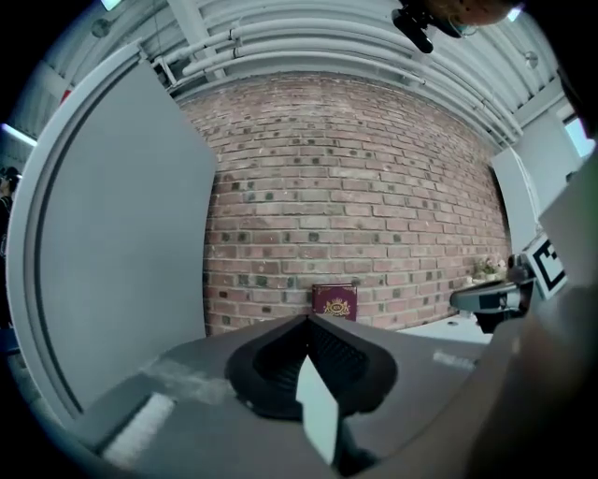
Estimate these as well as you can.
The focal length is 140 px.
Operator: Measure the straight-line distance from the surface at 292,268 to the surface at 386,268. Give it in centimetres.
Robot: 37.5 centimetres
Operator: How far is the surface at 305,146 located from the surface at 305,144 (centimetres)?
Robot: 1.2 centimetres
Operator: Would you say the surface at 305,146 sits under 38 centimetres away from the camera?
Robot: no
